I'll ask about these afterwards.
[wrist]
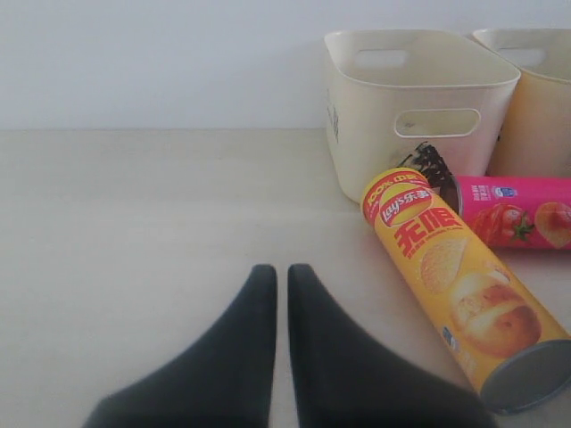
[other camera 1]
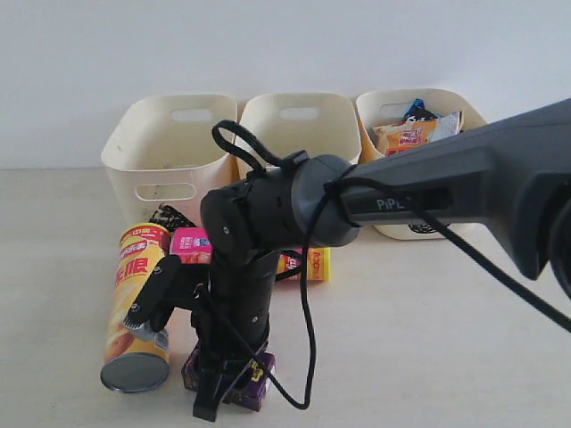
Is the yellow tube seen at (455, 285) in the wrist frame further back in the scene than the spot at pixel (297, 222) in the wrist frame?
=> Nope
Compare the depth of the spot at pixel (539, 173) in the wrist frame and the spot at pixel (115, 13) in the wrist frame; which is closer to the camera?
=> spot at pixel (539, 173) in the wrist frame
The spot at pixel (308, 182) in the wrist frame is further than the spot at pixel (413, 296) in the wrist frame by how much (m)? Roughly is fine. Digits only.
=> 0.17
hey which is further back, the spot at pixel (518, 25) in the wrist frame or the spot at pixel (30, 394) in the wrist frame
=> spot at pixel (518, 25) in the wrist frame
